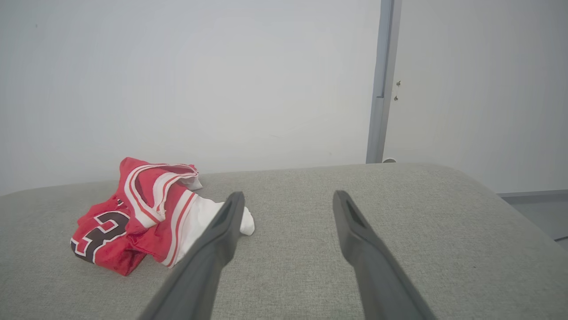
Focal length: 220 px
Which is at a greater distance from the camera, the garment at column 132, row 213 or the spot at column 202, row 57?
spot at column 202, row 57

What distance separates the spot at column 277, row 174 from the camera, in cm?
41.0

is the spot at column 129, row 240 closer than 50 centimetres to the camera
yes

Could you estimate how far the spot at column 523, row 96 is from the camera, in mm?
590

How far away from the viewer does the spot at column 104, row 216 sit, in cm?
26.8

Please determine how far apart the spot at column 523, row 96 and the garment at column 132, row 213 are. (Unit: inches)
37.8

